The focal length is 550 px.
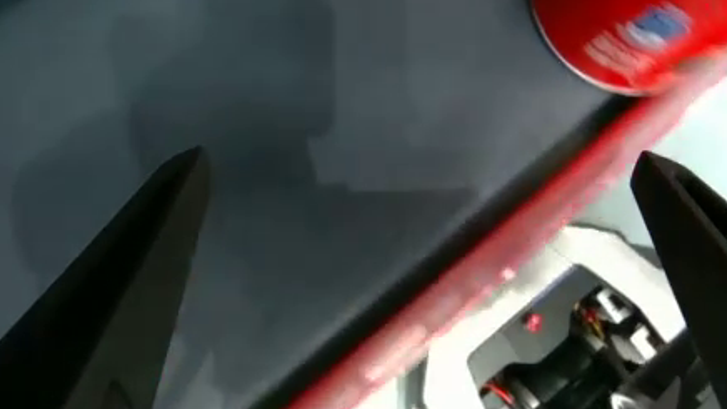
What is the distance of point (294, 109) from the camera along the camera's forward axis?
17.3 centimetres

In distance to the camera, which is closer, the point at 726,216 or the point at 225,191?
the point at 726,216

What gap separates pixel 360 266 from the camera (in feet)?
0.550

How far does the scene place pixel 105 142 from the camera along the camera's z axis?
169 mm

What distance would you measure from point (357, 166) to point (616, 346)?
3.259 ft

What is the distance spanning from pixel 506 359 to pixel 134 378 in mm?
933

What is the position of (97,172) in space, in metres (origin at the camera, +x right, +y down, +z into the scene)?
(-0.080, -0.010, 0.168)

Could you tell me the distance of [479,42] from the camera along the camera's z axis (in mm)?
177

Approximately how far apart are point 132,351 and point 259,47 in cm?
11.3

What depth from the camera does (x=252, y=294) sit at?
0.543ft

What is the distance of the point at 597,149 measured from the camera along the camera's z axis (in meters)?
0.176

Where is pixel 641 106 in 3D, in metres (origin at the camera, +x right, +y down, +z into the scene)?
(0.093, -0.033, 0.179)

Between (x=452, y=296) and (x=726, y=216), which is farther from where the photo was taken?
(x=452, y=296)

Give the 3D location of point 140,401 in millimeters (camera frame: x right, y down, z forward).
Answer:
(-36, 32, 91)

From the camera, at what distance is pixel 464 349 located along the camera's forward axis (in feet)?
3.077

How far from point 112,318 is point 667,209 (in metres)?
0.105

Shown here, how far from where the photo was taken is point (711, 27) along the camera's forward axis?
0.424ft

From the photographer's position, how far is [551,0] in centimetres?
16.5

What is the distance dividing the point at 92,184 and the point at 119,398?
102 mm

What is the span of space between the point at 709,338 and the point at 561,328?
3.040 feet

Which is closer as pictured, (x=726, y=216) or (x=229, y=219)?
(x=726, y=216)
